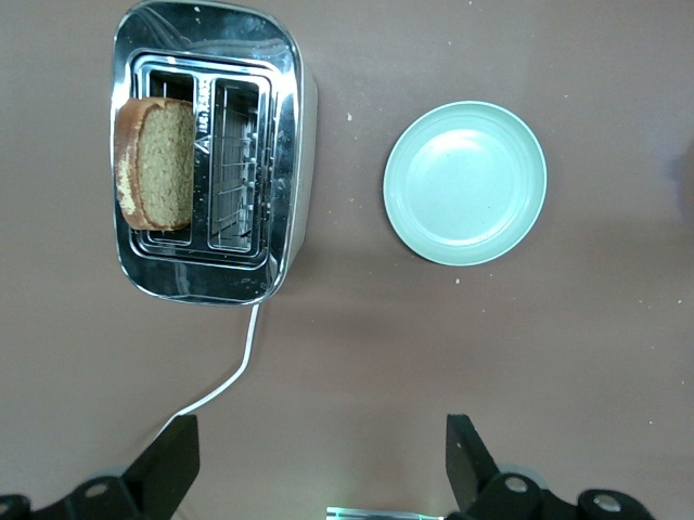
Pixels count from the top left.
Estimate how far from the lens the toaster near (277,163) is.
About 34.5 cm from the camera.
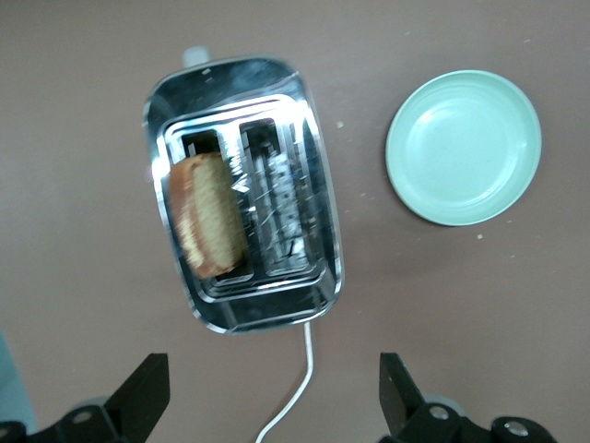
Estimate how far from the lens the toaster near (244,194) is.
About 32.0 cm from the camera.
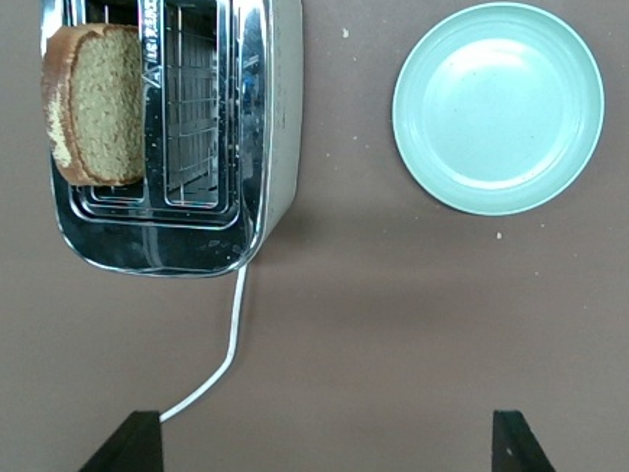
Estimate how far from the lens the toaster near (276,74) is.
About 38.5 cm from the camera.
